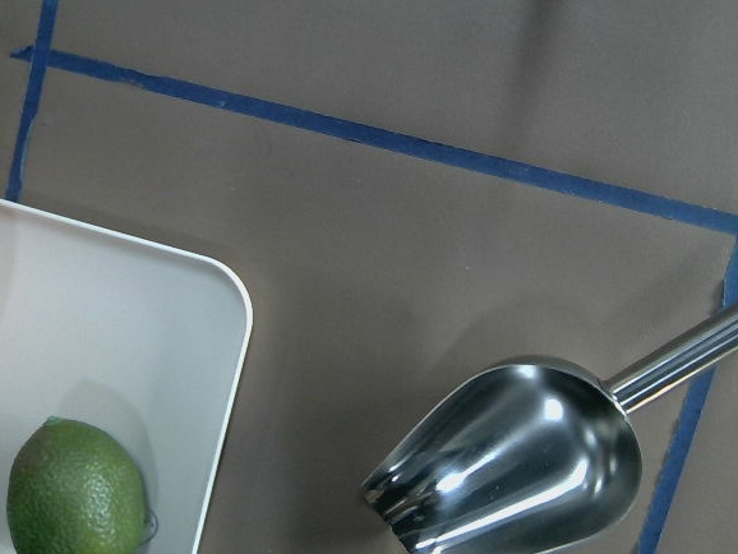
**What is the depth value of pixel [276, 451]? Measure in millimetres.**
348

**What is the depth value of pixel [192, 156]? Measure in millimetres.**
338

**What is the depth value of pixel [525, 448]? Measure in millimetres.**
293

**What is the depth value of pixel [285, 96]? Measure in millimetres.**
327

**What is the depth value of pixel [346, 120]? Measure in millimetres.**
323

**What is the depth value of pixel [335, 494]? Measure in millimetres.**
345

